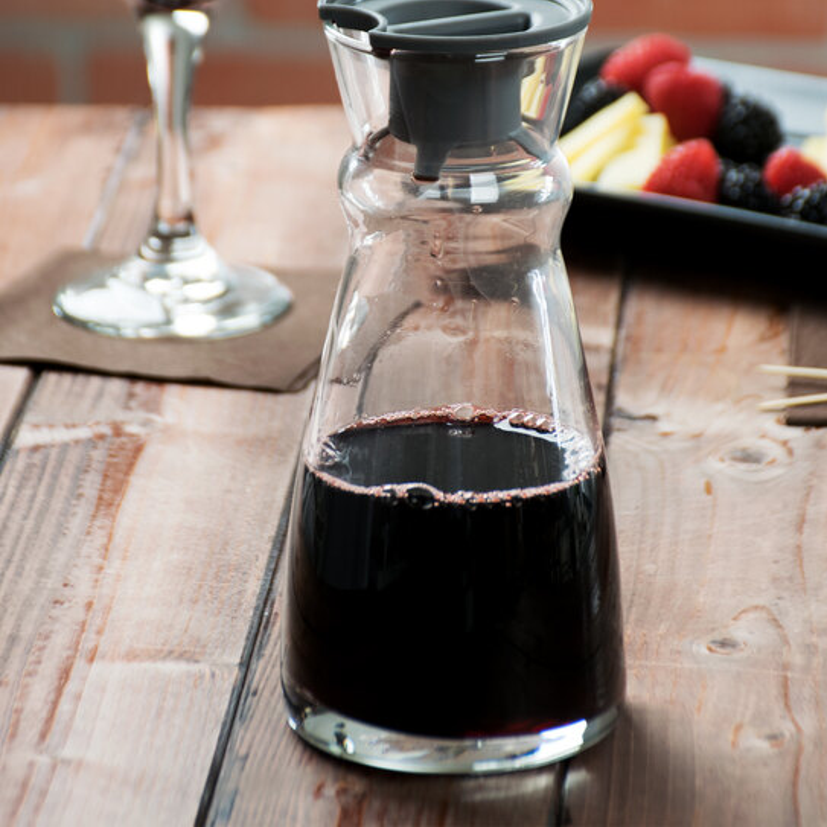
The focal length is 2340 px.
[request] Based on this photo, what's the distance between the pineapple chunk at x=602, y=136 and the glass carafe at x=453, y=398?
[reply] 31.6 cm.
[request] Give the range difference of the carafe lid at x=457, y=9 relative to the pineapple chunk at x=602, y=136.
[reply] -31.0 cm.
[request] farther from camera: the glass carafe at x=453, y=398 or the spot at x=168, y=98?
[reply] The spot at x=168, y=98.
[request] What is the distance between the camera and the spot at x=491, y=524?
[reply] 50.9 cm.
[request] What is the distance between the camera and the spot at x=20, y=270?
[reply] 78.2 cm.
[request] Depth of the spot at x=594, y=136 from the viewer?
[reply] 82.8 cm.
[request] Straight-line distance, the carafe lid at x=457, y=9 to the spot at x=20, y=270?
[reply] 30.5 cm.
